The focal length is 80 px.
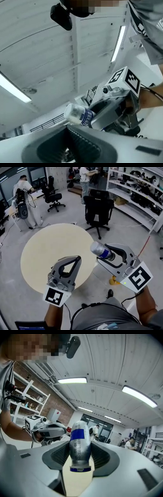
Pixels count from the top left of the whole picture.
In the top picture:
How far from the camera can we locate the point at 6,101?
1701 millimetres

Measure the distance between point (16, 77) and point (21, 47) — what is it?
2.603ft

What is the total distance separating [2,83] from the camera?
39.17 inches

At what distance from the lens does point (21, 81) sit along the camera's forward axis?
168.0 centimetres

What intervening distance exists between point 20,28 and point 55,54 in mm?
993

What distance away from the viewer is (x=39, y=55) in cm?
155.5

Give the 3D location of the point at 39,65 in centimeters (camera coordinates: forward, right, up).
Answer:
(175.4, -103.5, 40.6)

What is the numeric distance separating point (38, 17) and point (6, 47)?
80.2 cm

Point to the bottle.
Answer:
[79,115]

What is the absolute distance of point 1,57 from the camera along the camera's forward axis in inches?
38.85

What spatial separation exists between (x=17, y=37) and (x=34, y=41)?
0.346 m

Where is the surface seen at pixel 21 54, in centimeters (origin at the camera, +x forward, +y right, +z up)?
(126.8, -118.7, 58.0)

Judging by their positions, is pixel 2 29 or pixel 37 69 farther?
pixel 37 69

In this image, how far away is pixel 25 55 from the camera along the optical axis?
1.328m

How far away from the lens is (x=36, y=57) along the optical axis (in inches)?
60.50

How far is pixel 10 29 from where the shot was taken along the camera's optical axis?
830 millimetres
